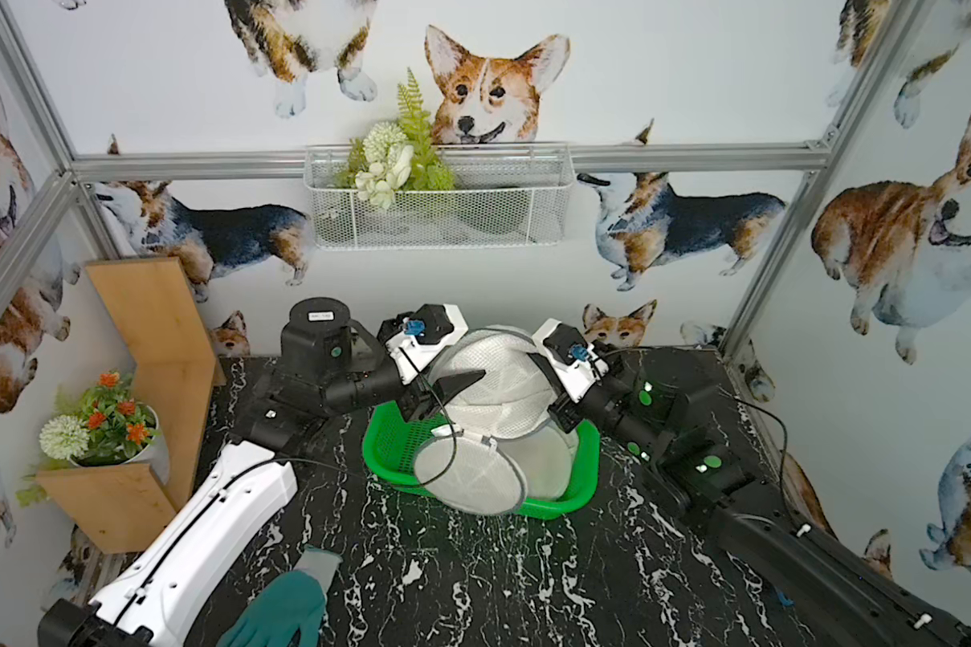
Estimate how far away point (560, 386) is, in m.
0.673
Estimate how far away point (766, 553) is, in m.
0.513
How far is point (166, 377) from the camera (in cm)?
111.2
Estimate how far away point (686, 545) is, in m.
0.968
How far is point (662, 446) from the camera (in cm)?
56.8
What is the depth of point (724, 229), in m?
1.078
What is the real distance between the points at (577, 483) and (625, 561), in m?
0.142
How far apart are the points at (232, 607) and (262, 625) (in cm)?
6.6
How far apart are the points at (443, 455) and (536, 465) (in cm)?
28.2
